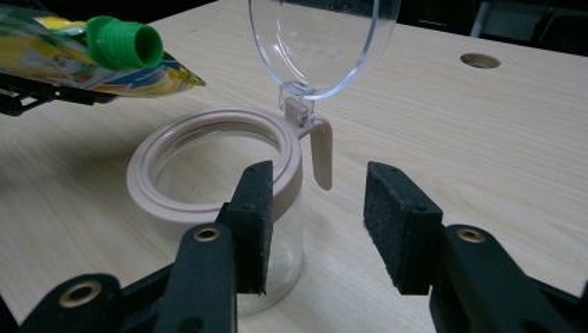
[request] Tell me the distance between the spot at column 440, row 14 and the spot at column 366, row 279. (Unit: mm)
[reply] 1879
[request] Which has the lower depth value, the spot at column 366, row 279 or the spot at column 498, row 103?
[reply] spot at column 366, row 279
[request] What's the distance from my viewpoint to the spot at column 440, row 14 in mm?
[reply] 1644
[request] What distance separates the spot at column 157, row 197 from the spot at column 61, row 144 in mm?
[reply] 257
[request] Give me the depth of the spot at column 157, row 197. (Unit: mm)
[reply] 122
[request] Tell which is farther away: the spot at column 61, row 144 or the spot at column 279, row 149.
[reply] spot at column 61, row 144
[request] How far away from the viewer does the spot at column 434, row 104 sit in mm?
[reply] 333
